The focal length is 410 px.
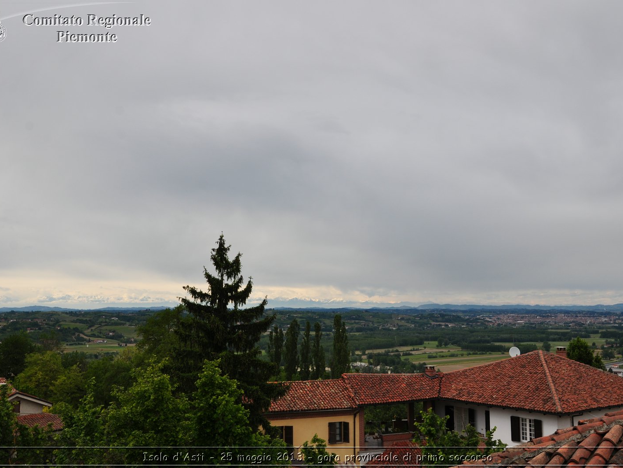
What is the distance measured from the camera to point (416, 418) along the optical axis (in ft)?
93.3

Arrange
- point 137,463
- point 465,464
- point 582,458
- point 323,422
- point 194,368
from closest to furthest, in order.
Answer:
1. point 582,458
2. point 465,464
3. point 137,463
4. point 194,368
5. point 323,422

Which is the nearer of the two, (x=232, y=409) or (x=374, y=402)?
(x=232, y=409)

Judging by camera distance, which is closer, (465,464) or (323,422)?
(465,464)

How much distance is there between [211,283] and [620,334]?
120ft

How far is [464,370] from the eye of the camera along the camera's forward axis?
29.4 meters

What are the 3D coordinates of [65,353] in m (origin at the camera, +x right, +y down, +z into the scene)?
(-38.81, 19.00, 65.45)

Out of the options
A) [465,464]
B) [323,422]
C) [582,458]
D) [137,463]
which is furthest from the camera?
[323,422]

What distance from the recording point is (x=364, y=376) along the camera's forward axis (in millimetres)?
28223

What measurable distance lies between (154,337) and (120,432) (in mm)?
32029

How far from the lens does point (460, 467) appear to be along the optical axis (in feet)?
19.5

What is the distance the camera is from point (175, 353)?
19.0 metres

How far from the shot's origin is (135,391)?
35.8 feet

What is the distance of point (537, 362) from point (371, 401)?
10897 mm

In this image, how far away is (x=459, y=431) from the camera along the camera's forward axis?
25.9 metres

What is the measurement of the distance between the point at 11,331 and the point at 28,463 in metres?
77.0

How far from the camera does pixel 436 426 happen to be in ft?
51.3

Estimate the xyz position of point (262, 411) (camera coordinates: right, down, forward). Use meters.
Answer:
(-2.37, 8.66, 19.97)

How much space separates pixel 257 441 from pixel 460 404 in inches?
758

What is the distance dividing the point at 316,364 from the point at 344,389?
129ft

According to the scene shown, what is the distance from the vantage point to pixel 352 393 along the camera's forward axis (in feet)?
84.5

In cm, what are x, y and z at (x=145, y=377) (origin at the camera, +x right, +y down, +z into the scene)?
(-469, 405, 1165)
